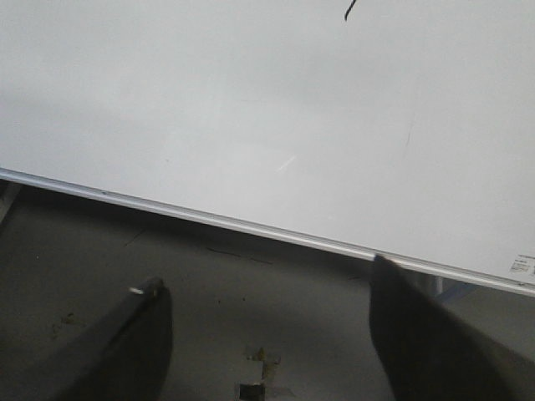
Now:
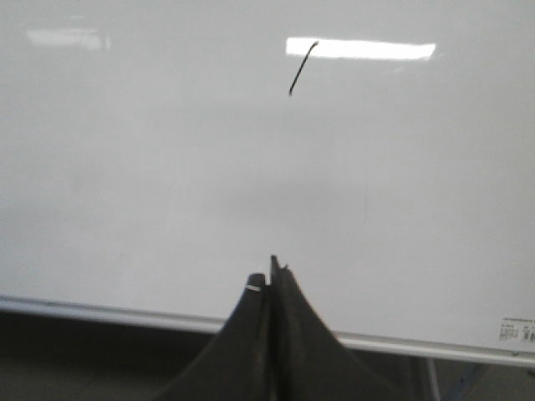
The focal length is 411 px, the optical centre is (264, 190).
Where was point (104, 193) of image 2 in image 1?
[155, 101]
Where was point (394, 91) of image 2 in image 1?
[464, 26]
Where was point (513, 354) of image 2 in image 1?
[519, 284]
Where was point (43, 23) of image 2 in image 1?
out of view
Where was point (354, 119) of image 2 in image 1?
[416, 52]
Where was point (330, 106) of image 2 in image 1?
[392, 35]
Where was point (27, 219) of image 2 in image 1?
[83, 116]
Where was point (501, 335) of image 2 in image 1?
[513, 268]
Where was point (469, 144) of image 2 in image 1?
[531, 91]
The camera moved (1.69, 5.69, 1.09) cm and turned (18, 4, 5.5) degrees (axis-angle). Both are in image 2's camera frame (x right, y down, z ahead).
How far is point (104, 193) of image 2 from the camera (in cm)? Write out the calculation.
In image 1: (155, 101)
Lens distortion: small
With the camera's turn undone = (155, 101) rotated by (-18, -4, -5.5) degrees = (123, 243)
Parallax in y = 243 - 193 = 50 px
Pixels from centre = 243 - 190 = 53 px
Depth = (focal length * move down - pixels from centre * move ahead) / parallax = (411 * 5.69 - 53 * 1.09) / 50 = (2338.59 - 57.77) / 50 = 2280.82 / 50 = 45.6 cm
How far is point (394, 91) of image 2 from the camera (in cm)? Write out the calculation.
In image 1: (464, 26)
Lens distortion: small
With the camera's turn undone = (464, 26) rotated by (-18, -4, -5.5) degrees = (407, 151)
Parallax in y = 151 - 91 = 60 px
Pixels from centre = 151 - 190 = -39 px
Depth = (focal length * move down - pixels from centre * move ahead) / parallax = (411 * 5.69 - (-39) * 1.09) / 60 = (2338.59 - (-42.51)) / 60 = 2381.1 / 60 = 39.7 cm
